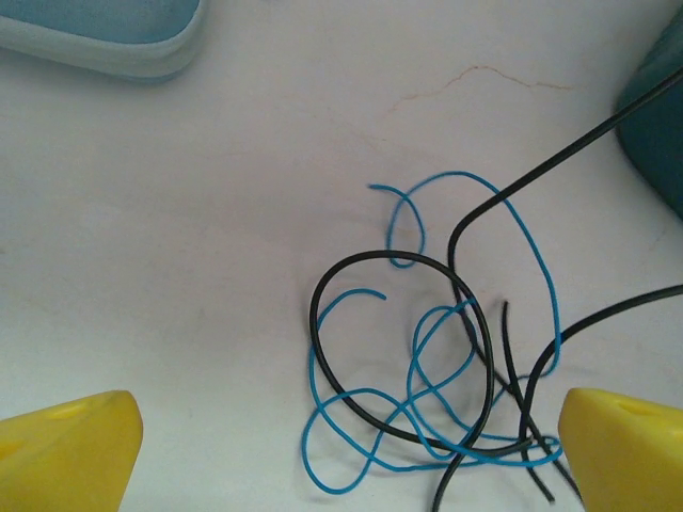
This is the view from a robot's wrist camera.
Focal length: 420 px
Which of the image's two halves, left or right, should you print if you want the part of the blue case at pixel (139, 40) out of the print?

Right

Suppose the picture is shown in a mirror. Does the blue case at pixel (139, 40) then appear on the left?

No

